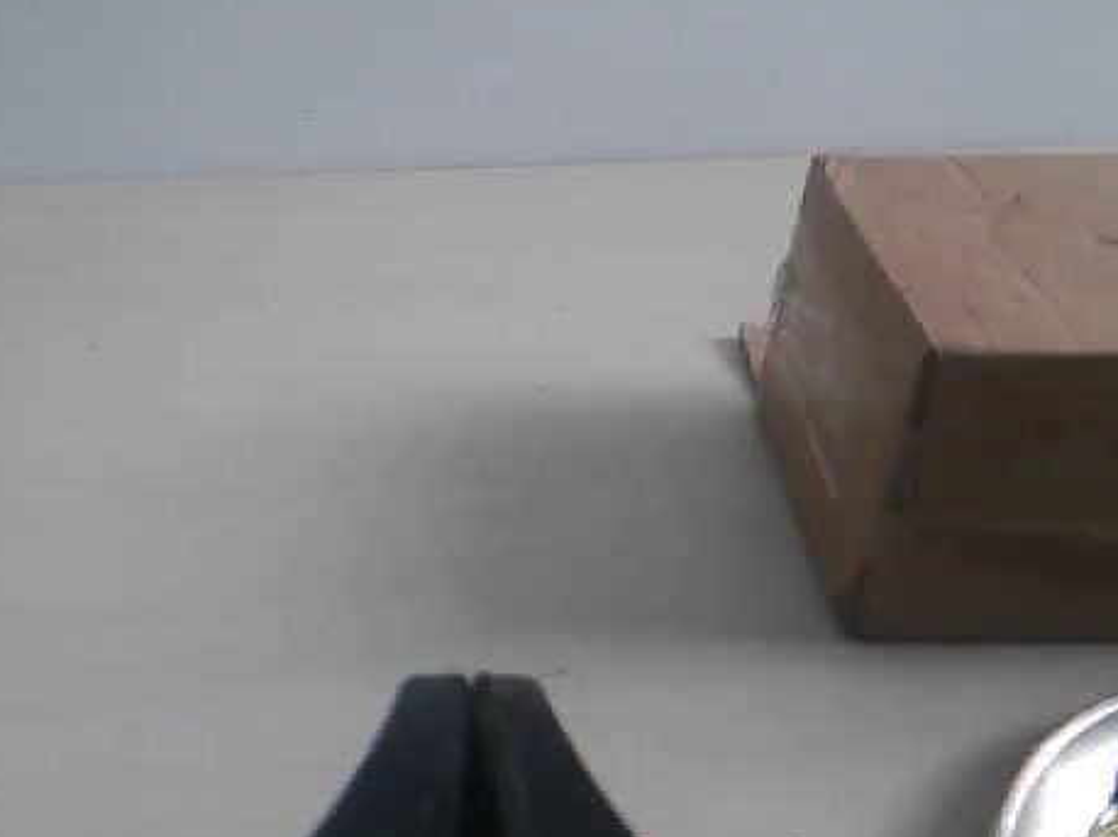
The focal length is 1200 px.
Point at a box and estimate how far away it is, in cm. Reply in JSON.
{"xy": [1024, 401], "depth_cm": 31.5}
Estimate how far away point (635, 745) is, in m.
0.341
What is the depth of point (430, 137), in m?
0.669
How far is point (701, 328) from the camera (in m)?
0.531
